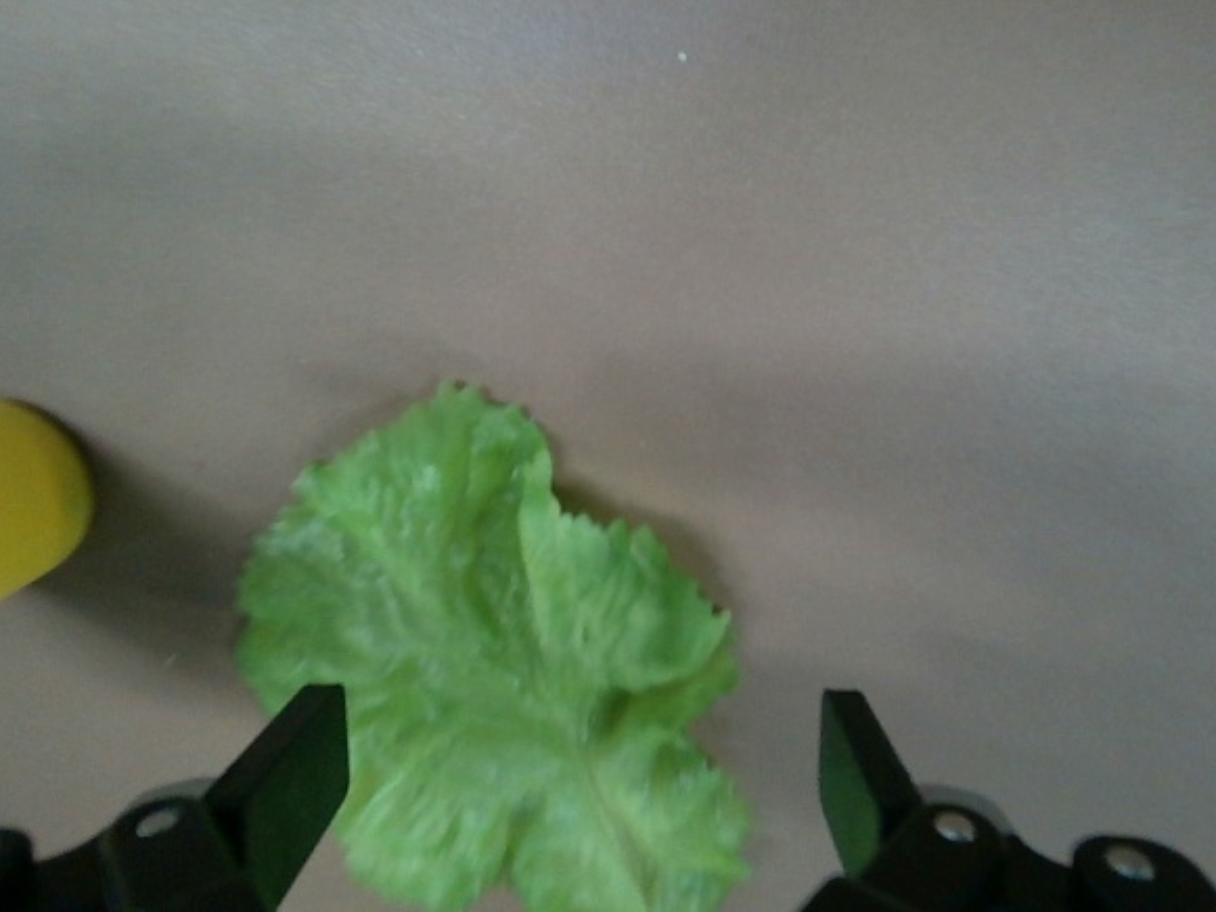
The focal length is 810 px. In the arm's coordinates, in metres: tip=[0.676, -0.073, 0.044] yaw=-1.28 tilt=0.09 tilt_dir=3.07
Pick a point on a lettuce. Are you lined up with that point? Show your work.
Lettuce: at (524, 655)
Spot straight below the gripper: (599, 651)
Offset right in the image ~ -0.019 m
Offset up in the image ~ -0.003 m
Image right, in the arm's axes = (cos(yaw), sin(yaw)) = (cos(-1.28), sin(-1.28)) = (0.287, -0.958)
Image up, in the arm's axes = (-sin(yaw), cos(yaw)) = (0.958, 0.287)
Move = offset right * image right + offset up * image up = -0.019 * (0.287, -0.958) + (-0.003) * (0.958, 0.287) = (-0.008, 0.017) m
Target = tip + move = (0.676, -0.073) + (-0.008, 0.017) = (0.668, -0.056) m
Length of the move = sqrt((-0.008)**2 + 0.017**2) = 0.019 m
Lined up (within 0.02 m)? 0.019 < 0.02, so yes
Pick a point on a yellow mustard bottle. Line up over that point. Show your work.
Yellow mustard bottle: at (32, 494)
Spot straight below the gripper: (599, 651)
Offset right in the image ~ -0.128 m
Offset up in the image ~ 0.039 m
Image right, in the arm's axes = (cos(yaw), sin(yaw)) = (cos(-1.28), sin(-1.28)) = (0.287, -0.958)
Image up, in the arm's axes = (-sin(yaw), cos(yaw)) = (0.958, 0.287)
Move = offset right * image right + offset up * image up = -0.128 * (0.287, -0.958) + 0.039 * (0.958, 0.287) = (0.001, 0.134) m
Target = tip + move = (0.676, -0.073) + (0.001, 0.134) = (0.677, 0.061) m
Length of the move = sqrt(0.001**2 + 0.134**2) = 0.134 m
Lined up before moving (within 0.02 m)? 0.134 >= 0.02, so no
